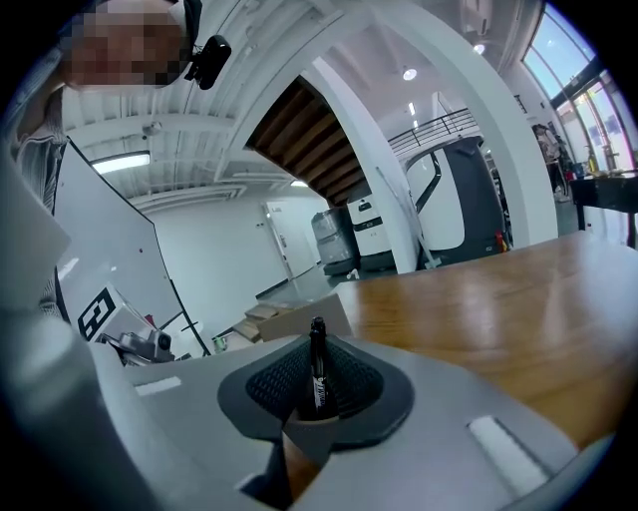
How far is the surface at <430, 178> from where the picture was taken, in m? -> ~0.936 m
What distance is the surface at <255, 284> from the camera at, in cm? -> ~293.9 cm
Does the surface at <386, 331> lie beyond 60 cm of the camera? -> Nope
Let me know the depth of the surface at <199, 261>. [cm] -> ~227.5 cm
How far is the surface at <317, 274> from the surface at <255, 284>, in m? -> ~1.297 m
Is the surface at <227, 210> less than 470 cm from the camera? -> Yep
